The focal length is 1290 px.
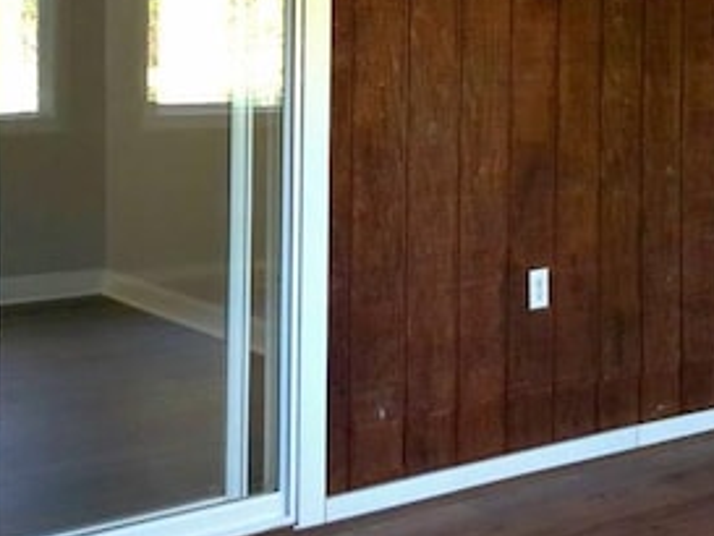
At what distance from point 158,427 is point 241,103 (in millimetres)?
893

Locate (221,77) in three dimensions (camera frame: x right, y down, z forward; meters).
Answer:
(-0.36, -0.50, 3.38)

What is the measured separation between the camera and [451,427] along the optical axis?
12.7 ft

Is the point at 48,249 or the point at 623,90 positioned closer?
the point at 48,249

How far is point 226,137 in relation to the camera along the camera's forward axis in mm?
3430

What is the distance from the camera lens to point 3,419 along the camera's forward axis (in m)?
3.16

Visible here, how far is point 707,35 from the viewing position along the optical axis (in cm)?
429

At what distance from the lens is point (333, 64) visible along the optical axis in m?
3.46

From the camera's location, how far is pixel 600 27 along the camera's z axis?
402cm

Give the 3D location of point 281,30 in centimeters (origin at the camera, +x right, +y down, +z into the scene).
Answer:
(-20, -63, 339)

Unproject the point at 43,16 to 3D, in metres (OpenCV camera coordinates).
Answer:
(-0.75, -0.60, 3.05)

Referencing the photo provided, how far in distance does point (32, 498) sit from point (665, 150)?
2.29 meters

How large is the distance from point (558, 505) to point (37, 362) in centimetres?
155

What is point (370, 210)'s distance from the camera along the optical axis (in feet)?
11.8

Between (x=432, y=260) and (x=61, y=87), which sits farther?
(x=432, y=260)

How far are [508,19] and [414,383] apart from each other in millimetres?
1106

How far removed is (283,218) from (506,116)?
31.7 inches

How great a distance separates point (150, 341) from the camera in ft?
11.3

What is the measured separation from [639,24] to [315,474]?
5.82 feet

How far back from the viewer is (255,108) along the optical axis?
3438 millimetres
